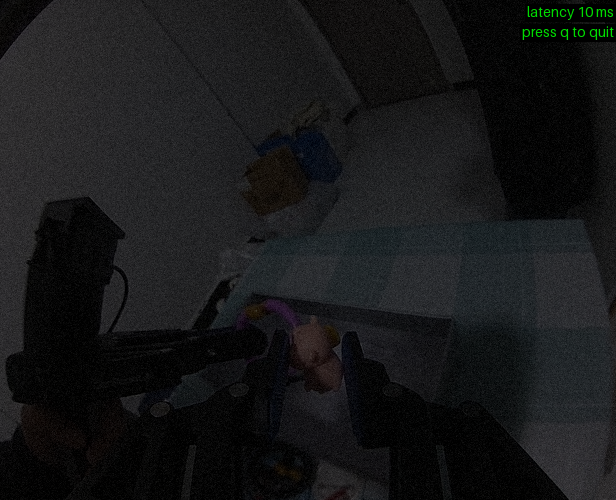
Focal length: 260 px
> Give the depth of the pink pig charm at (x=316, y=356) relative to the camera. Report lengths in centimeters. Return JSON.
{"value_cm": 10.5}
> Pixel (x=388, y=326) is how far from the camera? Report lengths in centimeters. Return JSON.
{"value_cm": 17.0}
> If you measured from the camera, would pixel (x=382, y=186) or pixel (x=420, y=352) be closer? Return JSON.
{"value": "pixel (x=420, y=352)"}
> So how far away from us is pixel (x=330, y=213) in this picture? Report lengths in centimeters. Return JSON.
{"value_cm": 123.1}
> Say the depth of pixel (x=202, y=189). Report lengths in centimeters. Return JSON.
{"value_cm": 111.9}
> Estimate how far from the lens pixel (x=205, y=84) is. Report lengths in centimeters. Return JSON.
{"value_cm": 108.7}
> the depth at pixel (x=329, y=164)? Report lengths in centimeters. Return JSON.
{"value_cm": 138.3}
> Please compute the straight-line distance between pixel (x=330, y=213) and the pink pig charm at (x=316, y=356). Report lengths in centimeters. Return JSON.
{"value_cm": 115.1}
